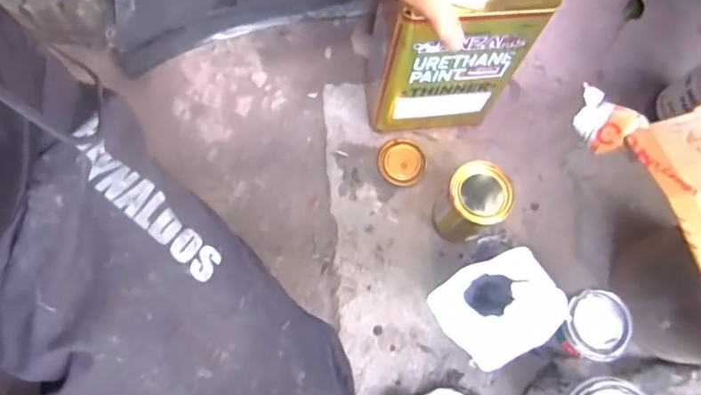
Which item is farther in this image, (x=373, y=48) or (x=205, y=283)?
(x=373, y=48)

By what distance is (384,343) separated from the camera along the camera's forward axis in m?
0.662

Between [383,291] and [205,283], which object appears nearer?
[205,283]

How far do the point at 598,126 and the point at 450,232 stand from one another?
0.734ft

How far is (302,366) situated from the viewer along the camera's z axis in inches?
17.33

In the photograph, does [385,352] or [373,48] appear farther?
[373,48]

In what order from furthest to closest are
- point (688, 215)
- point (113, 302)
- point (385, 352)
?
1. point (385, 352)
2. point (688, 215)
3. point (113, 302)

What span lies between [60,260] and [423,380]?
44.4cm

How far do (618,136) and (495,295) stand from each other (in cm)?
20.5

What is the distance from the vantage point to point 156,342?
0.395 metres

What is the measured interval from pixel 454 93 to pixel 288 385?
1.355ft

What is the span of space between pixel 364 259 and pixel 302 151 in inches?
6.95

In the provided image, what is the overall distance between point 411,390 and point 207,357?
326 millimetres

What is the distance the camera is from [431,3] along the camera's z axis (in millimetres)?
478

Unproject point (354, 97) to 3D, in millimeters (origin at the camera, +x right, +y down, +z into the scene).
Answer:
(6, -144, 753)

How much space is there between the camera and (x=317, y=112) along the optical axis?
0.752 m

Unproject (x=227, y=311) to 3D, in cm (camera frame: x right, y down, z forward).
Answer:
(-10.0, 9.2, 42.4)

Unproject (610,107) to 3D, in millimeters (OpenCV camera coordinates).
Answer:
(269, -93, 545)

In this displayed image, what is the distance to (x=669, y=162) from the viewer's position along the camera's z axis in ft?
1.731

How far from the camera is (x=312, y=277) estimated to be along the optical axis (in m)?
0.680

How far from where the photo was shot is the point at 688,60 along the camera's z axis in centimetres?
75.9

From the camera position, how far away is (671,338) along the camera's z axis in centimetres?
60.2

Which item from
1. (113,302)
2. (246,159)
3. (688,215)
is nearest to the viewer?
(113,302)
